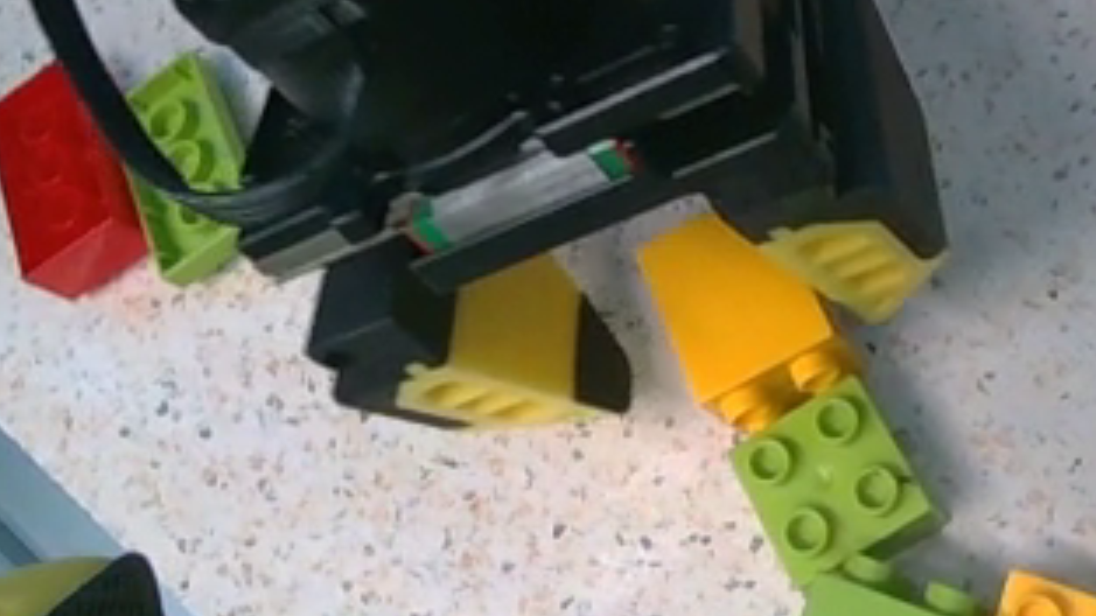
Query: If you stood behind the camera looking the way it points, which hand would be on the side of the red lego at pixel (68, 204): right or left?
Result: left
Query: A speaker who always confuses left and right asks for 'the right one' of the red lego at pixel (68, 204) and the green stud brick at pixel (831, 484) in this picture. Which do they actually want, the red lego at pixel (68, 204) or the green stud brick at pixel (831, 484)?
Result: the red lego
